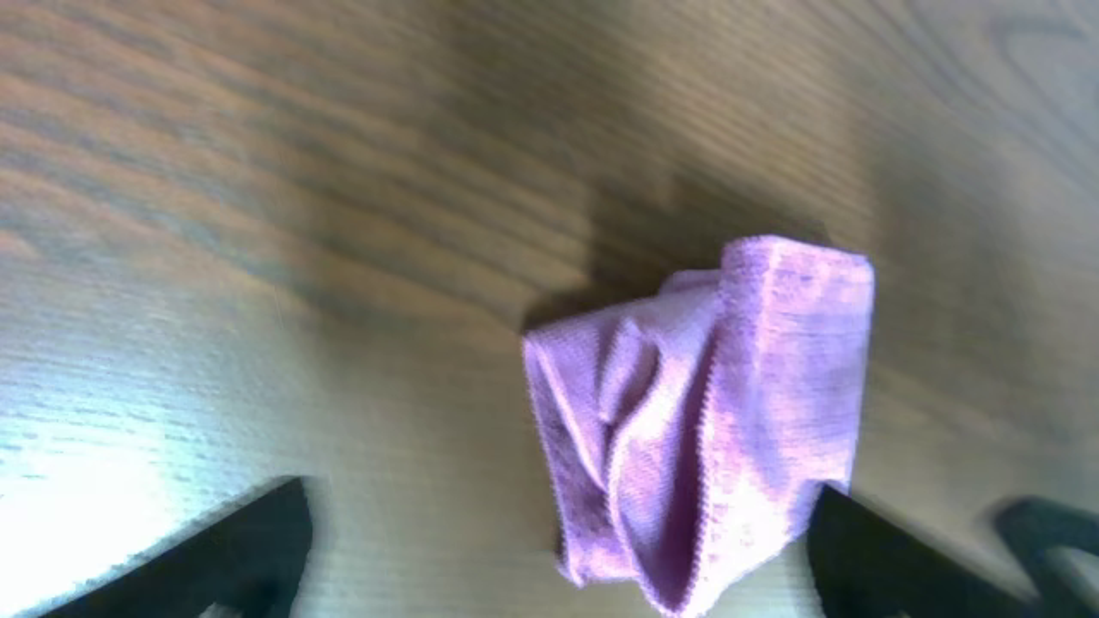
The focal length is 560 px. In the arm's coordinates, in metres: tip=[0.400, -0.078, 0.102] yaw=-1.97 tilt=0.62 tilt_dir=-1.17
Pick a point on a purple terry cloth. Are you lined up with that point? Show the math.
Purple terry cloth: pixel (696, 383)
Where the gripper would land if lowered straight down: (407, 396)
Gap right in the picture ≈ 0.080 m
Gap up in the picture ≈ 0.008 m
Picture right, in the arm's axes = (cos(yaw), sin(yaw)) = (cos(-1.97), sin(-1.97)) = (-0.389, -0.921)
Picture up, in the arm's axes = (-sin(yaw), cos(yaw)) = (0.921, -0.389)
Move = gap right × picture right + gap up × picture up = 0.080 × (-0.389, -0.921) + 0.008 × (0.921, -0.389) = (-0.024, -0.077) m
New position = tip + move = (0.400, -0.078) + (-0.024, -0.077) = (0.376, -0.155) m
Distance to move = √((-0.024)² + (-0.077)²) = 0.081 m
Lined up (within 0.02 m)? 0.081 ≥ 0.02, so no
